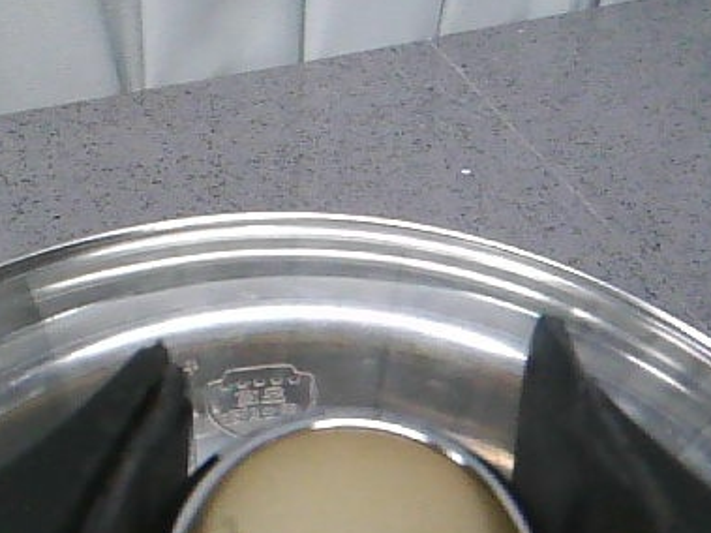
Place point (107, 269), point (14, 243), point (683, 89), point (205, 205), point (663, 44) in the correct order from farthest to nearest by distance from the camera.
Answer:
point (663, 44) → point (683, 89) → point (205, 205) → point (14, 243) → point (107, 269)

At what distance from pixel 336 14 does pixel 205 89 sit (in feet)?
0.293

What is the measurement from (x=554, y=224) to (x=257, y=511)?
36.8 centimetres

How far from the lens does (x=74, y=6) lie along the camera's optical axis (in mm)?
459

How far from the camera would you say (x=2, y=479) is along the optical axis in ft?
0.281

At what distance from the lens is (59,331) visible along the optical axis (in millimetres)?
175

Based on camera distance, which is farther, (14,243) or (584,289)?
(14,243)

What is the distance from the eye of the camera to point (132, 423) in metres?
0.099

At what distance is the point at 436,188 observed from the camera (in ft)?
1.528

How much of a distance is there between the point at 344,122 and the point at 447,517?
16.34 inches

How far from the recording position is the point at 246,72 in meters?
0.536

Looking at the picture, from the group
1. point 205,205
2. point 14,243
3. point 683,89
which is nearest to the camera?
point 14,243

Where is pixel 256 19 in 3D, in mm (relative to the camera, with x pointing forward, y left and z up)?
(520, 57, 141)

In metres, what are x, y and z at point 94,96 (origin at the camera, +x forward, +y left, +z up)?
(0.501, 0.142, 0.093)

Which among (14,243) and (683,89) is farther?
(683,89)

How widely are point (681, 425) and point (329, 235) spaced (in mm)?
78

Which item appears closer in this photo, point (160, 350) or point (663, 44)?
point (160, 350)

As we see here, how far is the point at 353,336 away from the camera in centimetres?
19.2

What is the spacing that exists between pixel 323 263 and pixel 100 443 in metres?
0.102

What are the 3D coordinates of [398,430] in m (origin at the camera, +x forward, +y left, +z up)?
(0.110, -0.005, -0.019)

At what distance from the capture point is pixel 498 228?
0.446 meters

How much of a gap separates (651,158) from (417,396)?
1.154 feet

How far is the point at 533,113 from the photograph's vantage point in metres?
0.522
